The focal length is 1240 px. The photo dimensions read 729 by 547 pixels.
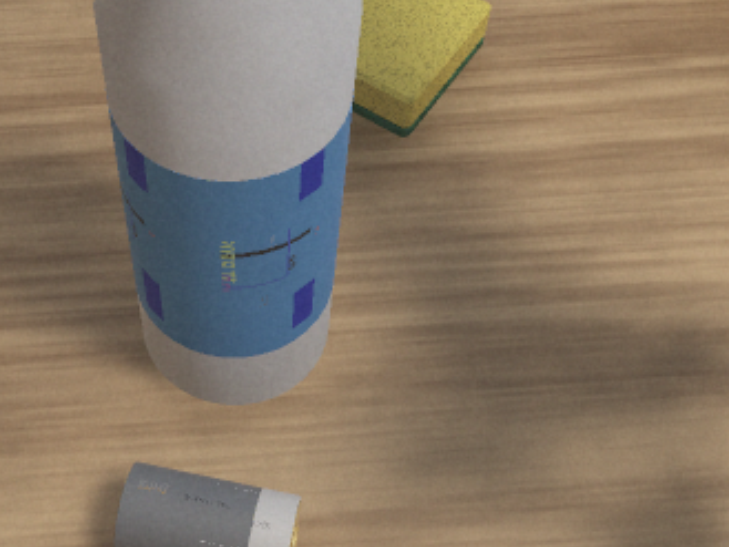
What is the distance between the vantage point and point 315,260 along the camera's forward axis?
420 millimetres

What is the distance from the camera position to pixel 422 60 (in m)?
0.549

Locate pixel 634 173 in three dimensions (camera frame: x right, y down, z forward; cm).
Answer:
(11.7, -4.4, 55.9)

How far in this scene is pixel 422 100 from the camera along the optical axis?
0.548m

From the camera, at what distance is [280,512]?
0.429 metres

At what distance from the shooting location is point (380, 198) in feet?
1.777

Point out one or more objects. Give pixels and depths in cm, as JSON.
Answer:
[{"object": "battery", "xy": [207, 523], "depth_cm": 42.5}]

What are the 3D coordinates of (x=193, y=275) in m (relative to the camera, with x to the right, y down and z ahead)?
(-0.056, 0.001, 0.404)

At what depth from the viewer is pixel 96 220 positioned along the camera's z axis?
524 mm

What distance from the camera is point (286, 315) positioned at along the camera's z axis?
436 millimetres

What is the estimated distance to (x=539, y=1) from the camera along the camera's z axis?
24.00 inches
